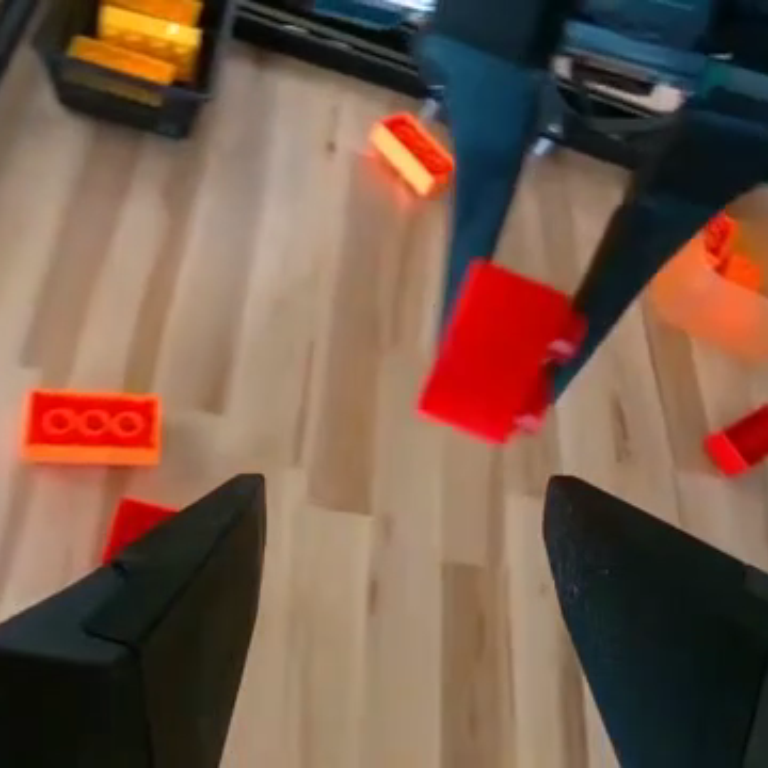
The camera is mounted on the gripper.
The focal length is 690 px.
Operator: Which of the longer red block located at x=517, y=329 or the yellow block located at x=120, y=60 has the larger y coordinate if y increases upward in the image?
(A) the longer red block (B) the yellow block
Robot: (B) the yellow block
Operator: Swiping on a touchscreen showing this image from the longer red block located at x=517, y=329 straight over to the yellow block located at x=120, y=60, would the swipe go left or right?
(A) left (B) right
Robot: (A) left
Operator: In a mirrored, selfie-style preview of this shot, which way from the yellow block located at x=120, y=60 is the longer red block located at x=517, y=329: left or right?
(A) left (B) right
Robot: (A) left
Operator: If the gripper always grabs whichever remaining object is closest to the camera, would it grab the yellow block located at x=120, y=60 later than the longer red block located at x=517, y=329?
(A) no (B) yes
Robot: (B) yes
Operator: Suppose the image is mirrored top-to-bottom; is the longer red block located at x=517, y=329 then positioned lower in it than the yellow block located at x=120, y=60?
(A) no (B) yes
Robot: (A) no
